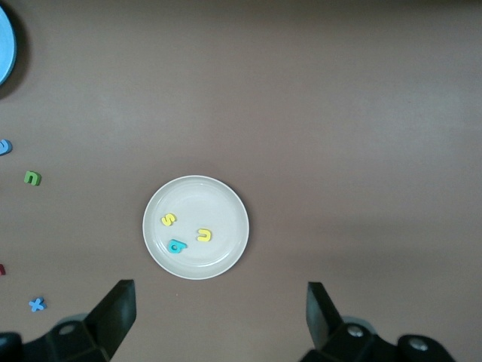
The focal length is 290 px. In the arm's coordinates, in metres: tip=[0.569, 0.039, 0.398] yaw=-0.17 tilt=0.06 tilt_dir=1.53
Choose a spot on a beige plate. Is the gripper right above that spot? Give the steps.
Beige plate: at (219, 197)
Where the gripper would land: (236, 202)
Offset right in the picture ≈ -0.034 m
Offset up in the picture ≈ 0.006 m
Picture right, in the arm's axes = (cos(yaw), sin(yaw)) = (cos(-0.17), sin(-0.17)) = (0.986, -0.169)
Picture up, in the arm's axes = (-sin(yaw), cos(yaw)) = (0.169, 0.986)
Move = offset right · picture right + offset up · picture up = -0.034 · (0.986, -0.169) + 0.006 · (0.169, 0.986) = (-0.033, 0.012) m
New position = tip + move = (0.569, 0.039) + (-0.033, 0.012) = (0.536, 0.051) m
Distance to move = √((-0.033)² + 0.012²) = 0.035 m
Lined up (within 0.02 m)? 0.035 ≥ 0.02, so no
